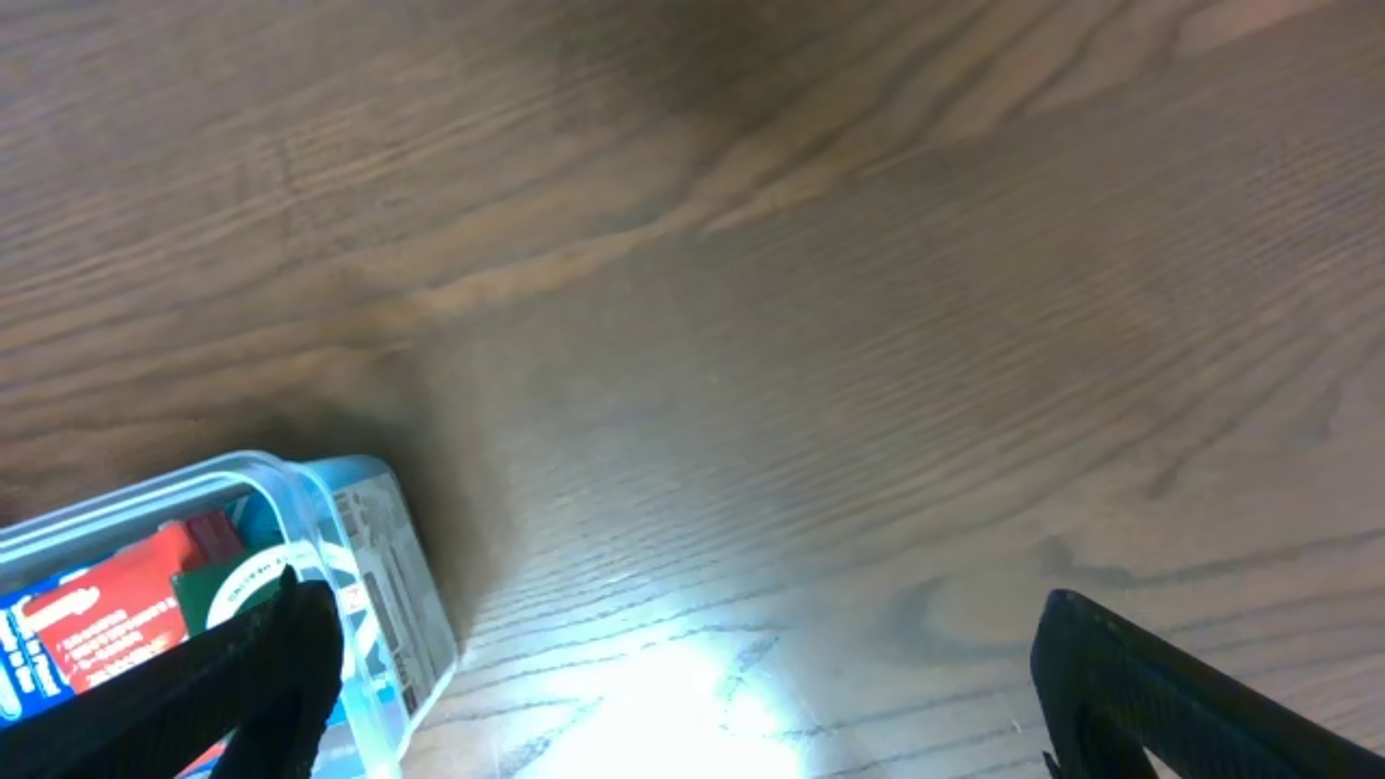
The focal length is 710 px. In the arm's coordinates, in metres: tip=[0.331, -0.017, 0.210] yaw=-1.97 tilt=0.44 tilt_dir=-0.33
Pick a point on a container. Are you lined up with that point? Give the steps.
Container: pixel (319, 507)
Where the gripper would land: (704, 471)
Error right in the image ~ -0.138 m
Error up in the image ~ -0.008 m
Image right, in the arm's axes = (cos(yaw), sin(yaw)) = (cos(-1.97), sin(-1.97)) = (-0.389, -0.921)
Image up, in the arm's axes = (-sin(yaw), cos(yaw)) = (0.921, -0.389)
Move = error right * image right + error up * image up = -0.138 * (-0.389, -0.921) + (-0.008) * (0.921, -0.389) = (0.046, 0.130) m
Target = tip + move = (0.331, -0.017) + (0.046, 0.130) = (0.377, 0.113) m
Distance to move = sqrt(0.046**2 + 0.130**2) = 0.138 m
Lined up (within 0.02 m)? 0.138 >= 0.02, so no
